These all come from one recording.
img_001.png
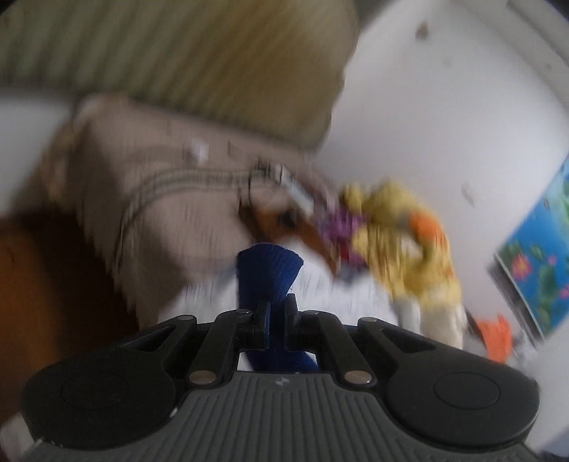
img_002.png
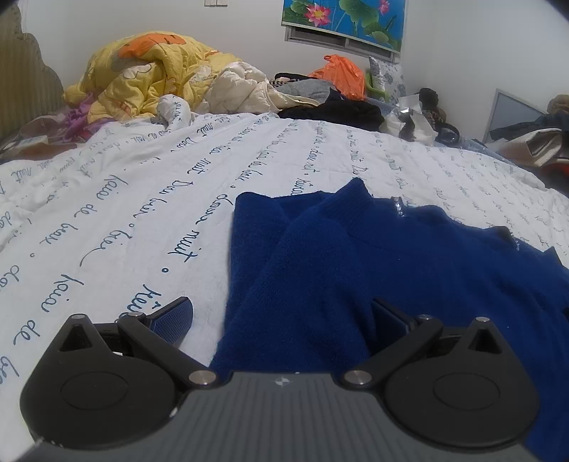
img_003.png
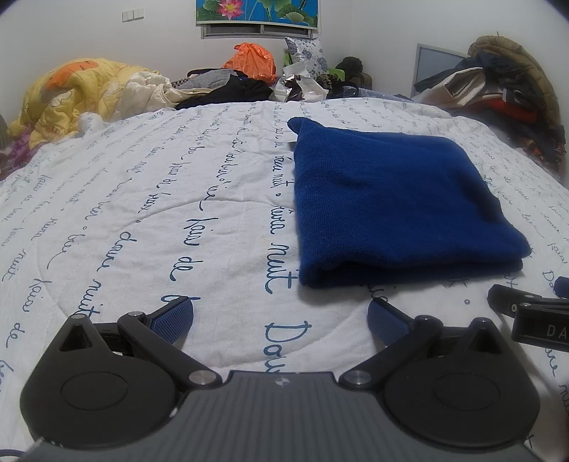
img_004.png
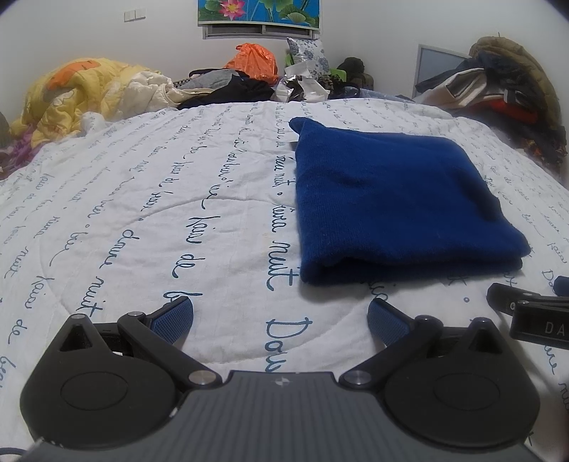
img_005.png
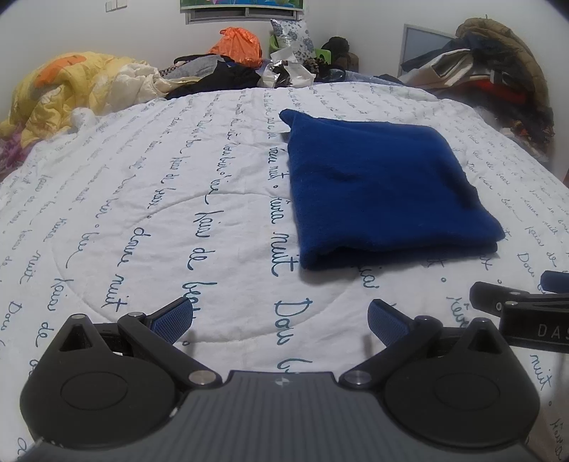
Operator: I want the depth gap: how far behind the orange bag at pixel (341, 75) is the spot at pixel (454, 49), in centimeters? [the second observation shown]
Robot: 51 cm.
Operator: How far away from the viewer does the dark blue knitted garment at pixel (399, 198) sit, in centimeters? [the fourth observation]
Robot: 19 cm.
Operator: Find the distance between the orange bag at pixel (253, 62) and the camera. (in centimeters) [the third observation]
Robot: 128 cm.
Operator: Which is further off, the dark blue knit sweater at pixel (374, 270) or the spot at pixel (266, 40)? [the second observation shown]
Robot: The spot at pixel (266, 40).
